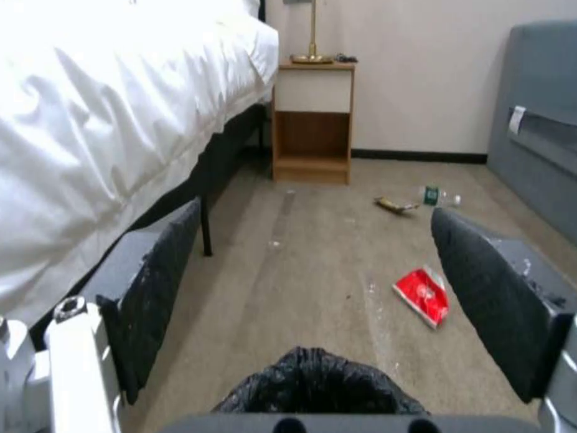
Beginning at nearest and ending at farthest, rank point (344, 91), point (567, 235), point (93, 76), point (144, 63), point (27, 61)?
point (27, 61), point (93, 76), point (144, 63), point (567, 235), point (344, 91)

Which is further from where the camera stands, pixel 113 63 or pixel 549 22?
pixel 549 22

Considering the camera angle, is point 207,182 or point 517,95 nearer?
point 207,182

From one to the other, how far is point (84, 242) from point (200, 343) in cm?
43.5

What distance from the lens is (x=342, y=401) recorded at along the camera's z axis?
1.073 ft

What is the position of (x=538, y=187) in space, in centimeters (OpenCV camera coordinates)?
(106.6, -9.1, 126.4)

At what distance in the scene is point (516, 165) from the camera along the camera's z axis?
4.696ft

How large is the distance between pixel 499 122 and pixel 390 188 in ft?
2.279

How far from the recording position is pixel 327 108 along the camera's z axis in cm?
146.3

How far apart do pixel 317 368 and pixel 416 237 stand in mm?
935

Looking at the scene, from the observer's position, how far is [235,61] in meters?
1.040

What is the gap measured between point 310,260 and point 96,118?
747 millimetres

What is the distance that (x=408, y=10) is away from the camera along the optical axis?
1.640 m

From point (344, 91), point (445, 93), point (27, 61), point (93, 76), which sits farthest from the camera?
point (445, 93)

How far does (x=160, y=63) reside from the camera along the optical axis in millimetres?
563

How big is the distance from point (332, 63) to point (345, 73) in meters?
0.113

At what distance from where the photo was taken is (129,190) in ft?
1.572

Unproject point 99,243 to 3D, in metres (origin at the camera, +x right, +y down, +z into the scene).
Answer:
(-0.266, 0.028, 0.426)

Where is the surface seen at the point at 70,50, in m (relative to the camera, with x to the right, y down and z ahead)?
(-0.277, -0.158, 0.383)

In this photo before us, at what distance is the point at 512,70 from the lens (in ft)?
5.014

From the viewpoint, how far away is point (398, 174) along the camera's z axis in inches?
65.68

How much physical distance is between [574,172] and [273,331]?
44.83 inches

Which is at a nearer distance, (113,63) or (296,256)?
(113,63)
